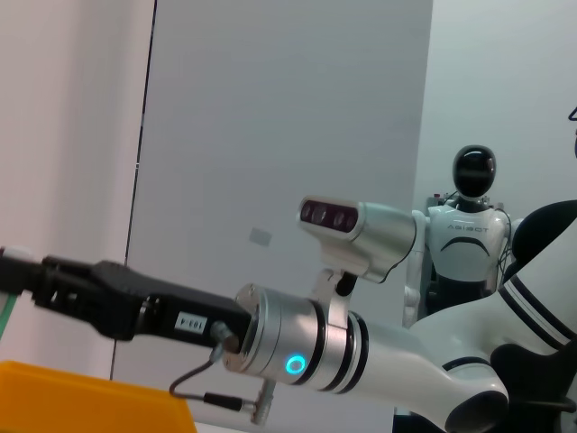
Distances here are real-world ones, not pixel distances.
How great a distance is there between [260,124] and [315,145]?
0.274ft

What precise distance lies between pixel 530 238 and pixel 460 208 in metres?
0.416

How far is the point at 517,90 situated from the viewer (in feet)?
9.091

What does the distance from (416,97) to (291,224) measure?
237mm

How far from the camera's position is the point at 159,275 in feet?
2.570

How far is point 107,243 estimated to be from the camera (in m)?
0.756

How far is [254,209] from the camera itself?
0.762 metres

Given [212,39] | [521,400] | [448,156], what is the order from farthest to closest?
[448,156], [521,400], [212,39]

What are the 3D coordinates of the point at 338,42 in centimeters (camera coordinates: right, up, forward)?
(7.7, 24.1, 75.6)

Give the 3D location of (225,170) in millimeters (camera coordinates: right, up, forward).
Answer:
(-79, 68, 773)

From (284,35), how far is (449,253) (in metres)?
1.608

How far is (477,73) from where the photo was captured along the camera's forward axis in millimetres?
2802

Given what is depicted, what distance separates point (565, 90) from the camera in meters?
2.736

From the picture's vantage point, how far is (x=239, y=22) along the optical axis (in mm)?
783

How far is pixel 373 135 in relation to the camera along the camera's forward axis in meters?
0.740

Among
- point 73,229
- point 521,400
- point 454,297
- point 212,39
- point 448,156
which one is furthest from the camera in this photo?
point 448,156

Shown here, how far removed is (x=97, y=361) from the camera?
76.3 cm

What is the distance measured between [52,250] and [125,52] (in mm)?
289

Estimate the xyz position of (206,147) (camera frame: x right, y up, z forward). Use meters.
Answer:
(-0.108, 0.102, 0.781)

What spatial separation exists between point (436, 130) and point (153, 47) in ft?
7.211

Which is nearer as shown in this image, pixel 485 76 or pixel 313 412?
pixel 313 412

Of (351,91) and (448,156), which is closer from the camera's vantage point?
(351,91)

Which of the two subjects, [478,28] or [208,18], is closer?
[208,18]
